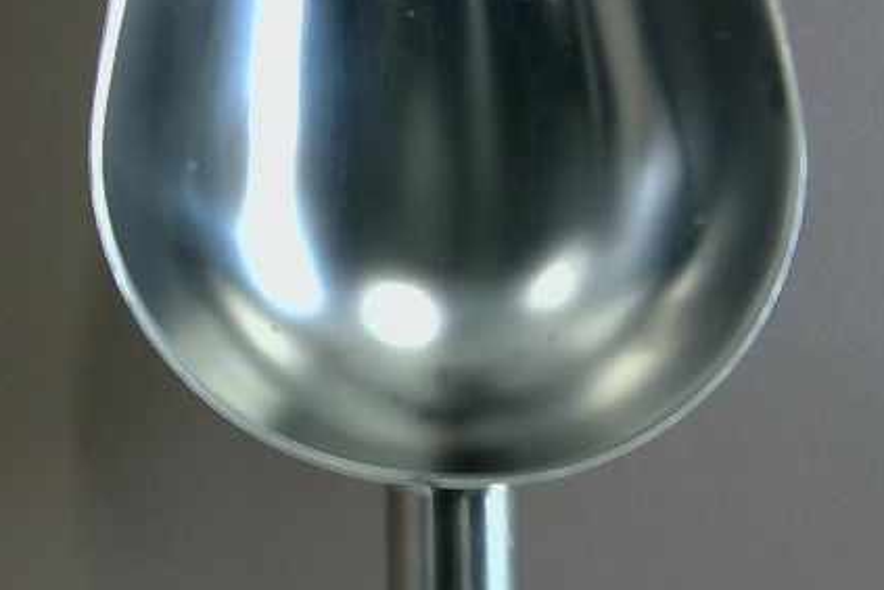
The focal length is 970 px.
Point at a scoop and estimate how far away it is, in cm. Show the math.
Pixel: (450, 137)
Edges: (141, 324), (759, 324)
Span in pixels = 759 - 141 = 618 px
Real span: about 8.5 cm
Distance = focal length * real span / span in pixels = 970 * 8.5 / 618 = 13.3 cm
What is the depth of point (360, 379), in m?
0.132
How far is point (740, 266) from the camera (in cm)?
13.7
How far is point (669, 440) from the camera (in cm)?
21.6
